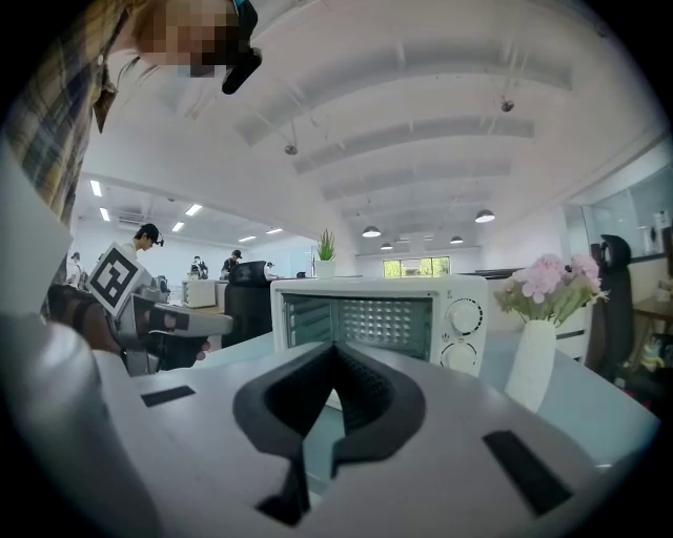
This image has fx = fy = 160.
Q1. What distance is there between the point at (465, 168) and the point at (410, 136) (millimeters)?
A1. 1504 millimeters

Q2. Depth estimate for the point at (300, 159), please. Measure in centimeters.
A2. 298 centimeters

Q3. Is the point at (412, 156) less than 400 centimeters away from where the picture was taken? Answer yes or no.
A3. yes

